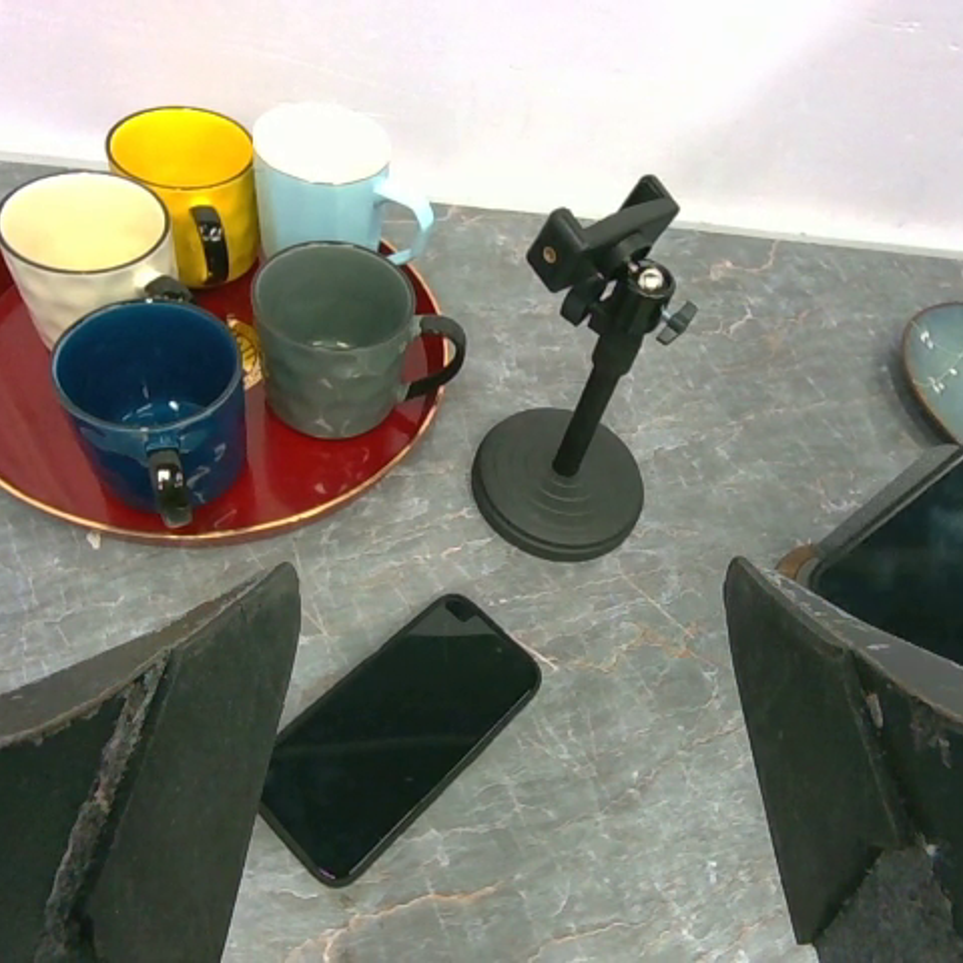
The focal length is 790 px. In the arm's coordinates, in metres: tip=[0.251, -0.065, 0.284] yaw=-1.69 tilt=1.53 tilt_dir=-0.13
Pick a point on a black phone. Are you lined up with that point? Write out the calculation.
Black phone: at (364, 761)
Spot straight below the gripper: (396, 873)
Gap right in the image ~ -0.021 m
Gap up in the image ~ 0.048 m
Image right, in the arm's axes = (cos(yaw), sin(yaw)) = (cos(-1.69), sin(-1.69)) = (-0.119, -0.993)
Image up, in the arm's axes = (-sin(yaw), cos(yaw)) = (0.993, -0.119)
Move = gap right * image right + gap up * image up = -0.021 * (-0.119, -0.993) + 0.048 * (0.993, -0.119) = (0.050, 0.015) m
New position = tip + move = (0.251, -0.065) + (0.050, 0.015) = (0.301, -0.050) m
Length of the move = sqrt(0.050**2 + 0.015**2) = 0.052 m
Lined up (within 0.02 m)? 0.052 >= 0.02, so no
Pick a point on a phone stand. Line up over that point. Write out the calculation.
Phone stand: at (556, 482)
Spot straight below the gripper: (396, 873)
Gap right in the image ~ 0.077 m
Gap up in the image ~ 0.221 m
Image right, in the arm's axes = (cos(yaw), sin(yaw)) = (cos(-1.69), sin(-1.69)) = (-0.119, -0.993)
Image up, in the arm's axes = (-sin(yaw), cos(yaw)) = (0.993, -0.119)
Move = gap right * image right + gap up * image up = 0.077 * (-0.119, -0.993) + 0.221 * (0.993, -0.119) = (0.210, -0.103) m
New position = tip + move = (0.251, -0.065) + (0.210, -0.103) = (0.461, -0.168) m
Length of the move = sqrt(0.210**2 + (-0.103)**2) = 0.234 m
Lined up before the move (within 0.02 m)? 0.234 >= 0.02, so no
